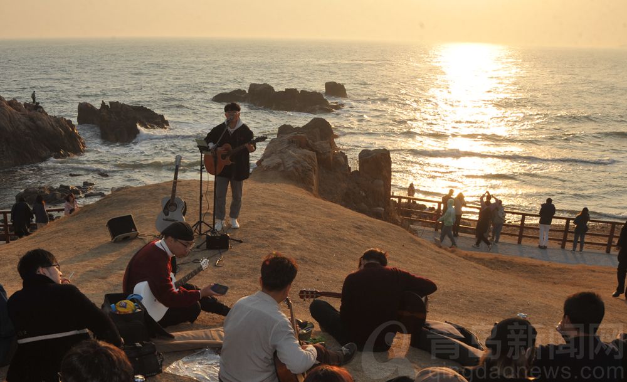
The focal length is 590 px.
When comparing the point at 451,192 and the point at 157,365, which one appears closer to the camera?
the point at 157,365

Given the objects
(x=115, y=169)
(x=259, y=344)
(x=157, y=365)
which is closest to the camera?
(x=259, y=344)

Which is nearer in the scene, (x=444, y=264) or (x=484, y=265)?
(x=444, y=264)

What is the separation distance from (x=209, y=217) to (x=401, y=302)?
6925 millimetres

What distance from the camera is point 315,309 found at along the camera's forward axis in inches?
251

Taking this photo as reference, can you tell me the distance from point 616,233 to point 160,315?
980 inches

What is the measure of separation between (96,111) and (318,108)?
24246 mm

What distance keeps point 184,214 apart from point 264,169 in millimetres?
6617

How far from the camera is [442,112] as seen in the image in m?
67.9

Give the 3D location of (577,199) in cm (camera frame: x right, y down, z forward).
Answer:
(1422, 47, 3159)

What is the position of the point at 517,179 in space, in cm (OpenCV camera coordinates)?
(1252, -69, 3594)

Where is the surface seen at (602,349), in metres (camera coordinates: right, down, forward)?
(2.07, 1.13, 4.18)

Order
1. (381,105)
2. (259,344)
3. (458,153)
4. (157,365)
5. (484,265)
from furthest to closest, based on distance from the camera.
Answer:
(381,105) → (458,153) → (484,265) → (157,365) → (259,344)

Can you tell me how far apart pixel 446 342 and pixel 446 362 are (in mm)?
194

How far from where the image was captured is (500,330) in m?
3.69

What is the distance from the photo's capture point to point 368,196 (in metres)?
19.0

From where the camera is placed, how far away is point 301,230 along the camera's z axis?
11539mm

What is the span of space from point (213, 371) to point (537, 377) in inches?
111

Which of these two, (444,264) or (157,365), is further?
(444,264)

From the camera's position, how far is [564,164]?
133 feet

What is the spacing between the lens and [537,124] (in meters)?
60.0

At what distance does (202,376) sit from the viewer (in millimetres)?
5301

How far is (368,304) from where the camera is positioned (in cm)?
554
